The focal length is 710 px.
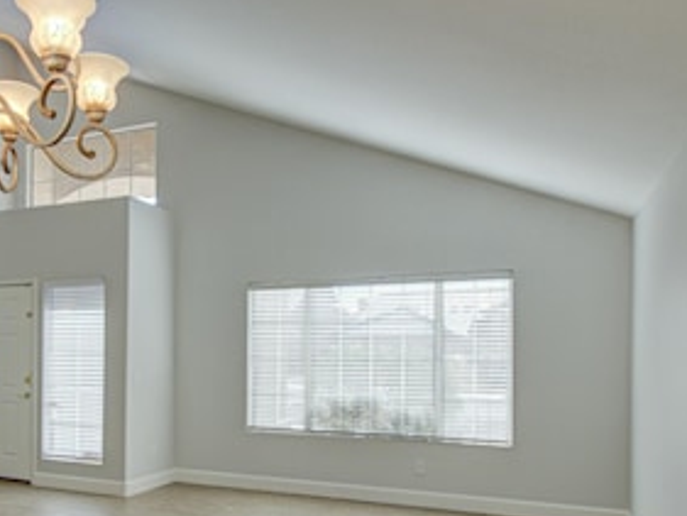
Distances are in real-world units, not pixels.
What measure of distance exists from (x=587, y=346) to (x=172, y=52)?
4005 mm

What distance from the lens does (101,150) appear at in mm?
7667

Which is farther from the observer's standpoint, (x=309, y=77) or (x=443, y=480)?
(x=443, y=480)

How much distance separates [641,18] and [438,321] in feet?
13.4

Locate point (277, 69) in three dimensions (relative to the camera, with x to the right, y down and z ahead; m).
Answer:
(-0.46, -1.18, 4.73)

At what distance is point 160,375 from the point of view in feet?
22.8

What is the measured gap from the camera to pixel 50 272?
271 inches

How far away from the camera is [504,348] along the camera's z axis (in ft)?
21.1

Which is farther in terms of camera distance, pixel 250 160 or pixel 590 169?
pixel 250 160

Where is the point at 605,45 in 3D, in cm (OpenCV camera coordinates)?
(91, -75, 300)

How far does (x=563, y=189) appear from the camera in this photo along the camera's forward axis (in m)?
5.97

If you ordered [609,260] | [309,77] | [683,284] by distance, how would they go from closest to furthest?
[683,284]
[309,77]
[609,260]

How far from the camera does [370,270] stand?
676 cm

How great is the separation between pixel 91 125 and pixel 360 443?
451cm

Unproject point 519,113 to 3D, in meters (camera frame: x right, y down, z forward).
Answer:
(0.87, -0.73, 4.17)

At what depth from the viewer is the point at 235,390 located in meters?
6.98

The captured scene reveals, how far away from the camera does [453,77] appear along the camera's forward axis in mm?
3900

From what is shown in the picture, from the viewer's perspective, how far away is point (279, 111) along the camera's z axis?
20.5 feet

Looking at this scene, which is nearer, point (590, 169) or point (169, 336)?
point (590, 169)

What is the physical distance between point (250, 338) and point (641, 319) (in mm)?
3354

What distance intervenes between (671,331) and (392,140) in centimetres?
263

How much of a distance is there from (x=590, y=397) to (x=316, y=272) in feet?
8.35

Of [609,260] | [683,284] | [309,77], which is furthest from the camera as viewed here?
[609,260]
